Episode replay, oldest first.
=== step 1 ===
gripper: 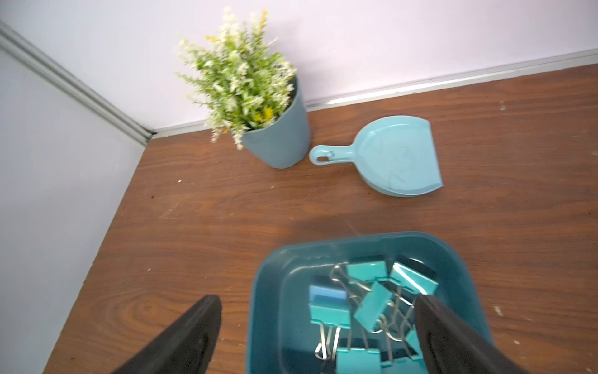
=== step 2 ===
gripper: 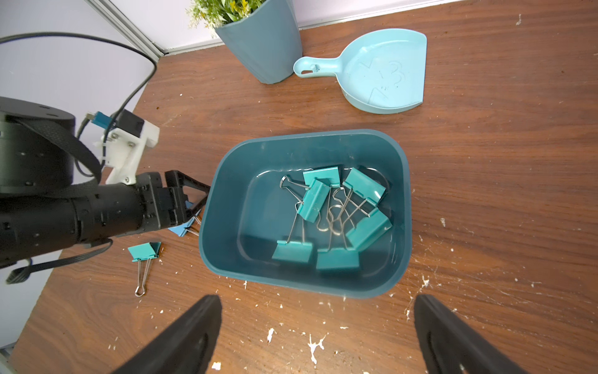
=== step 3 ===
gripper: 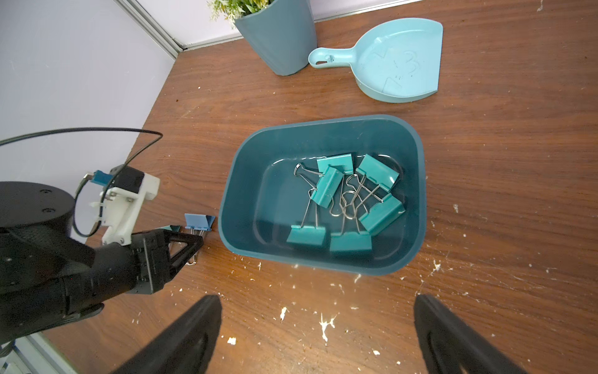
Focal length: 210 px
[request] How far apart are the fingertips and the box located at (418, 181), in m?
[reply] From the fingertips, the distance to the box located at (418, 181) comes to 0.175m.
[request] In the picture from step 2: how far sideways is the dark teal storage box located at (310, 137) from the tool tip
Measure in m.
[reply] To be in line with the dark teal storage box located at (310, 137), the fingertips should slide 0.005m right.
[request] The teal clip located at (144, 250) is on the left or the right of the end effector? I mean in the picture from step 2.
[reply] To reach the teal clip located at (144, 250), the hand has to go left.
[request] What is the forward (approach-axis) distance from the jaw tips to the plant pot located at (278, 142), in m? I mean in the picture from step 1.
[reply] The fingertips would draw level with the plant pot located at (278, 142) after a forward move of 0.269m.
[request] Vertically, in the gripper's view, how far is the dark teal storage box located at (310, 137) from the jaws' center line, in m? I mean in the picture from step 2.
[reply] The TCP, moving up or down in the tool frame to center on the dark teal storage box located at (310, 137), needs to go 0.022m up.
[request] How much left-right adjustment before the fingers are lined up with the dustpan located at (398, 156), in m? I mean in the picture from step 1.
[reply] In the left-right direction, the dustpan located at (398, 156) is displaced from the claw by 0.159m right.
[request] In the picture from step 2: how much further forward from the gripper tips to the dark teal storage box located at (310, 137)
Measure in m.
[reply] Along the tool axis, the dark teal storage box located at (310, 137) sits beyond the tool tip by 0.197m.
